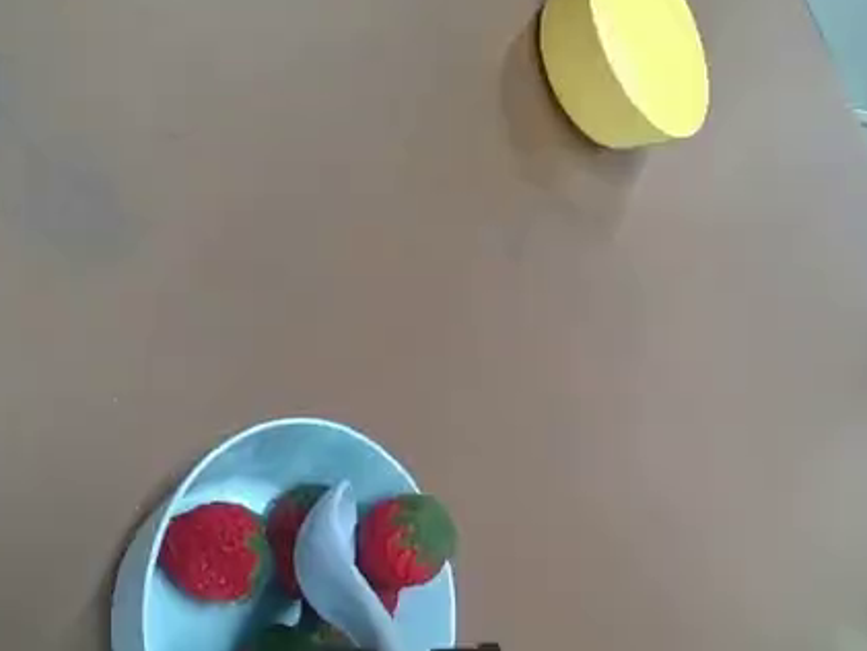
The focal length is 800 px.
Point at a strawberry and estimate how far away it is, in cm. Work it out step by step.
Position in the image: (213, 551)
Opposite edges: (214, 503), (214, 602)
Span in pixels = 602 - 503 = 99 px
Real span ≈ 3.1 cm
Distance = focal length * real span / span in pixels = 800 * 3.1 / 99 = 25.1 cm
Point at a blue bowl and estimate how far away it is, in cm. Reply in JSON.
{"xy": [136, 631], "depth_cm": 21.9}
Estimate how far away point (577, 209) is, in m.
0.457
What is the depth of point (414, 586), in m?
0.292
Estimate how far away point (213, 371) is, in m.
0.286
